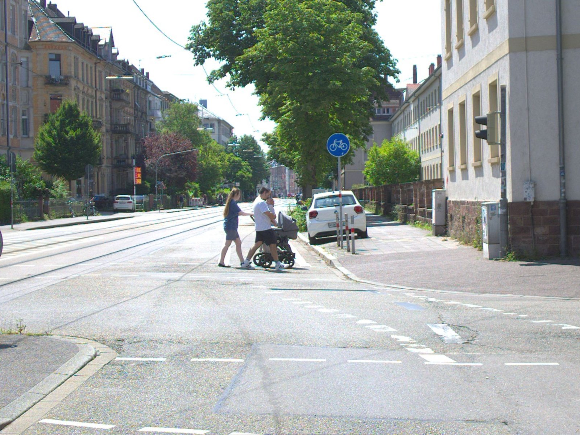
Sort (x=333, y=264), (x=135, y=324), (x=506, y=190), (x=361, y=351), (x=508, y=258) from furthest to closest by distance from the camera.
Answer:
(x=333, y=264) > (x=506, y=190) > (x=508, y=258) > (x=135, y=324) > (x=361, y=351)

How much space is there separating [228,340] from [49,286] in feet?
26.1

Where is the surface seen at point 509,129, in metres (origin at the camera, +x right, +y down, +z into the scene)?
(4.33, -1.73, 24.43)

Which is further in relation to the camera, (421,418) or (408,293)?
(408,293)

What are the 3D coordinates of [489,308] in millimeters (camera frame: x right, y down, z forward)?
(2610, 1179, 16224)

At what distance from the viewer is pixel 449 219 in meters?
34.5

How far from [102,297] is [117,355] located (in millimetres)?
6393

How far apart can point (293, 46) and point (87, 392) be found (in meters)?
42.2

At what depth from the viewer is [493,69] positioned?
26726 millimetres

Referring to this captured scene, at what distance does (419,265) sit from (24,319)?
11.2 metres

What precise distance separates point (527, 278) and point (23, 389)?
1272cm

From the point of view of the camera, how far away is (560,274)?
822 inches

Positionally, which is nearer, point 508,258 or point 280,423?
point 280,423

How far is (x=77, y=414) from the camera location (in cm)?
863

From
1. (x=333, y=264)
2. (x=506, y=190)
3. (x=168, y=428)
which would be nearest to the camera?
(x=168, y=428)

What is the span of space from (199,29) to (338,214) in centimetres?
2813

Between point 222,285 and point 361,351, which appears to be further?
point 222,285

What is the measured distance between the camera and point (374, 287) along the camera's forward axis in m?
20.5

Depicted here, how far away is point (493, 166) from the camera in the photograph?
88.9 ft

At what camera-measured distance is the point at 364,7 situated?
206ft

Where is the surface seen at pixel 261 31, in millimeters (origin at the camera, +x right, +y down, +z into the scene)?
(-1383, -8999, 60605)

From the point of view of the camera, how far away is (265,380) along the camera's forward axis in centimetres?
1013

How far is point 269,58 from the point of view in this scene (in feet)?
194
